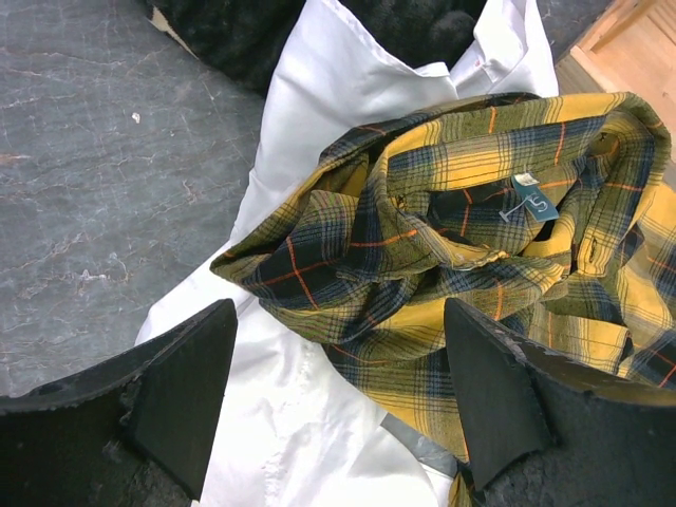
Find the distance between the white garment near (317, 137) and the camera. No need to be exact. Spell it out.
thirty-four centimetres
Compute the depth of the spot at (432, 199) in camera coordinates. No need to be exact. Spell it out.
twenty-six centimetres
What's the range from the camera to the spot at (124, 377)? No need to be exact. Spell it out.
eight centimetres
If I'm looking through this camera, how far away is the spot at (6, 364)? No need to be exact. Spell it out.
thirty-one centimetres
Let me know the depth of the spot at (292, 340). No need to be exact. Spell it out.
thirty-two centimetres
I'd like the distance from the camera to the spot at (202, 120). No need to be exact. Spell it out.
thirty-nine centimetres
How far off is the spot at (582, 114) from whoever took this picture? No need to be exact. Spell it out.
twenty-six centimetres
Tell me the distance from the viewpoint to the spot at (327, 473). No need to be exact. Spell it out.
thirty-two centimetres
